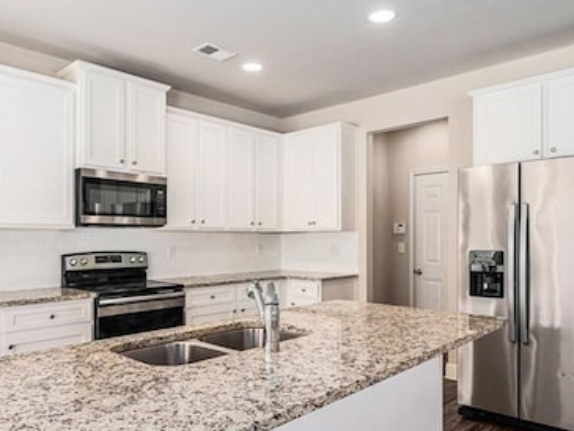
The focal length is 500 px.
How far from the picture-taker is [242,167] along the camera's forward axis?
4916 millimetres

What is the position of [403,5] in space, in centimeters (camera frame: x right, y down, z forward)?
(68, -123, 310)

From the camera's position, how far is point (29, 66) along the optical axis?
367 cm

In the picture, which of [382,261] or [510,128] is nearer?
[510,128]

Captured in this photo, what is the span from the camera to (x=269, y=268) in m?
5.59

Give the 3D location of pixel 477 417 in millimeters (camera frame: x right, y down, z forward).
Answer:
(1352, 1445, 3492)

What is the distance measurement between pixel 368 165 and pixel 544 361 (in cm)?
257

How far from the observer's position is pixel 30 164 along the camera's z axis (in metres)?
3.28

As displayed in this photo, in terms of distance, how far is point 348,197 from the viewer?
16.6ft

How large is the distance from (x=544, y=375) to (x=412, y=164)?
3052 mm

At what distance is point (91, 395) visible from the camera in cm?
122

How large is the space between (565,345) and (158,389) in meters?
2.80

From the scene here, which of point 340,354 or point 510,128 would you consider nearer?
point 340,354

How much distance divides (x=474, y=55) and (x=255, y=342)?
2.94m

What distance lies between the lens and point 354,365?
5.04ft

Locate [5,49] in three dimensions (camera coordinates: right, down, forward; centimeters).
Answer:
(-201, -117, 355)

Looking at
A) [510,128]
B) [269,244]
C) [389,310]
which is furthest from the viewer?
[269,244]

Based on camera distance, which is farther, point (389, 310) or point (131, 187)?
point (131, 187)

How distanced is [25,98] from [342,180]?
9.36 ft

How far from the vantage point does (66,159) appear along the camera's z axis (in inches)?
136

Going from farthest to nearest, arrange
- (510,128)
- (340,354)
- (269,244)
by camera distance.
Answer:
(269,244), (510,128), (340,354)

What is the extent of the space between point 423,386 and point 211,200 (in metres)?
2.90

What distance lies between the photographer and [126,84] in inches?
150
